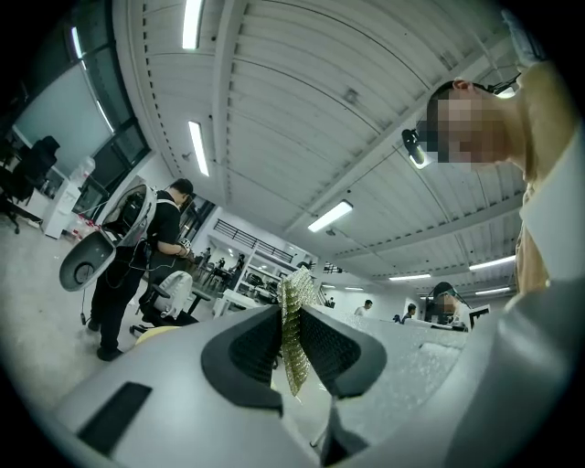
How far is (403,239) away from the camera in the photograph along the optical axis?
253.7 cm

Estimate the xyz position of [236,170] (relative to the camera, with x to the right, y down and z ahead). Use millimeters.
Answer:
(-1161, -1374, 2600)

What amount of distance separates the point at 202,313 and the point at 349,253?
4152mm

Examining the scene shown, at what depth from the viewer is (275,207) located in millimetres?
3362

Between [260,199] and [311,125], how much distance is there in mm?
2198

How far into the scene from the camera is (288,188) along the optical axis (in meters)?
2.615

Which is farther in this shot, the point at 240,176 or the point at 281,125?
the point at 240,176

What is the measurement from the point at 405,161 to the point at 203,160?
122.18 inches

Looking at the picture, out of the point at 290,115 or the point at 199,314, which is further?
the point at 199,314

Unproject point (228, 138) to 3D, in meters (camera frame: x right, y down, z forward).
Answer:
(-1.060, -1.647, 1.919)

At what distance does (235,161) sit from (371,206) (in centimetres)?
264.5

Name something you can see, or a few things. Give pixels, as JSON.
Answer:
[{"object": "cloth", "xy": [294, 319]}]

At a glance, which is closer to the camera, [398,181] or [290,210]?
[398,181]

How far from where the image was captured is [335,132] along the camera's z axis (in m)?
1.398

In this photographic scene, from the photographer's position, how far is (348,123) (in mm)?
1246

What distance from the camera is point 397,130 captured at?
0.956 metres

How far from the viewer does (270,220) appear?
4.141 meters

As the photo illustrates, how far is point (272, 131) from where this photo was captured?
5.364ft
